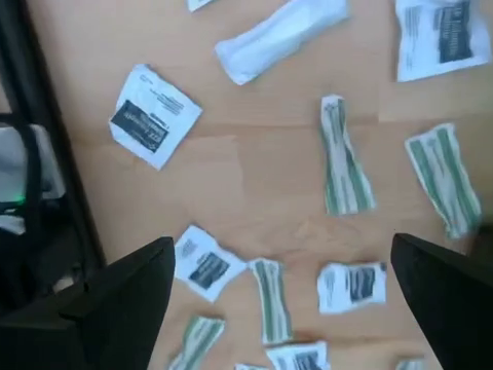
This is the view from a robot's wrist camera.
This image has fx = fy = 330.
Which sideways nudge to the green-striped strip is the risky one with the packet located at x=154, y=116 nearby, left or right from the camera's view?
left
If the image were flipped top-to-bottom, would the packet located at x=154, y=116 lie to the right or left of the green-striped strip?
left
